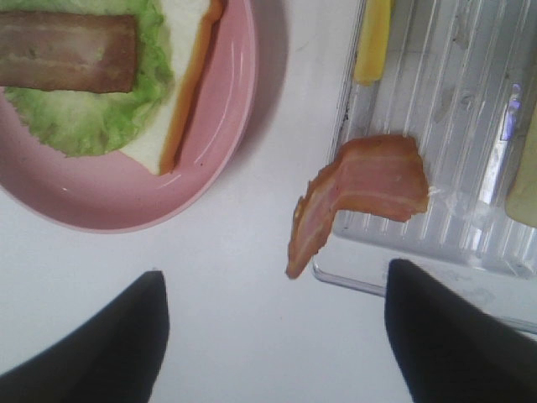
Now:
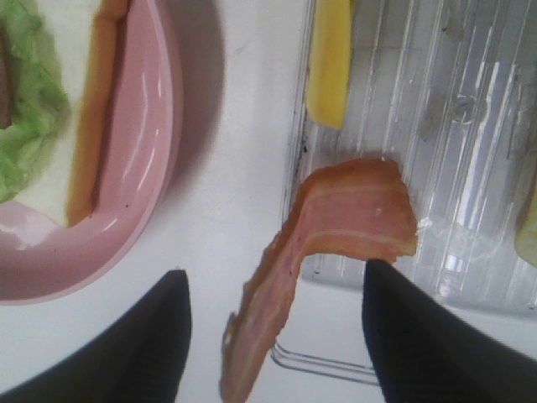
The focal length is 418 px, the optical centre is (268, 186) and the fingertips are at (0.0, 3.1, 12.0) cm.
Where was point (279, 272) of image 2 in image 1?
[324, 197]
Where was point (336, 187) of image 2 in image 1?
[367, 155]
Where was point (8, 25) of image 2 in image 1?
[140, 19]
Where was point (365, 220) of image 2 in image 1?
[387, 184]
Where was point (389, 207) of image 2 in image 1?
[407, 175]
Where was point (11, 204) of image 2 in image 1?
[116, 154]
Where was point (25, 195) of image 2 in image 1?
[129, 147]
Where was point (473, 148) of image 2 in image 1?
[474, 131]
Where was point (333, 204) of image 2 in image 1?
[363, 169]
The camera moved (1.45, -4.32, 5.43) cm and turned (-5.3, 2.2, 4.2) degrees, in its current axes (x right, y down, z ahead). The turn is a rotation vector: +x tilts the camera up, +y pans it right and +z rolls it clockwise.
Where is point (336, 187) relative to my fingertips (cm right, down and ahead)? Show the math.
Same point in image 1: (367, 155)
Lens distortion: small
Corrected for the turn = (367, 155) rotated by (5.3, -2.2, -4.2) degrees = (347, 110)
Parallax in y = 110 − 187 = -77 px
Pixels from centre = 110 − 186 = -76 px
Depth = (focal length × move down − pixels from centre × move ahead) ÷ parallax = (418 × (-4.32) − (-76) × 5.43) ÷ (-77) = (-1805.76 − (-412.68)) ÷ (-77) = -1393.08 ÷ (-77) = 18.1 cm
Right of the camera = (x − centre x) × depth ÷ focal length = (336 − 268) × 18.1 ÷ 418 = 2.9 cm
Down from the camera = (y − centre y) × depth ÷ focal length = (187 − 186) × 18.1 ÷ 418 = 0.0 cm
Offset = (right, down, depth) − fingertips = (2.9, 0.0, 18.1) − (0.0, 3.1, 12.0) = (2.9, -3.1, 6.1) cm
Would the fingertips close on that exact spot? no
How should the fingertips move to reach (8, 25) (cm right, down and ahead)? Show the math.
Same point in image 1: (140, 19)
Lens distortion: small
Corrected for the turn = (140, 19) rotated by (5.3, -2.2, -4.2) degrees = (102, -19)
Parallax in x = 102 − 8 = 94 px
Pixels from centre = 102 − 268 = -166 px
Depth = (focal length × move right − pixels from centre × move ahead) ÷ parallax = (418 × 1.45 − (-166) × 5.43) ÷ 94 = (606.1 − (-901.38)) ÷ 94 = 1507.48 ÷ 94 = 16.0 cm
Right of the camera ≈ -9.8 cm
Down from the camera ≈ -6.1 cm
Offset = (right, down, depth) − fingertips = (-9.8, -6.1, 16.0) − (0.0, 3.1, 12.0) = (-9.8, -9.2, 4.0) cm
Would the fingertips close on that exact spot? no
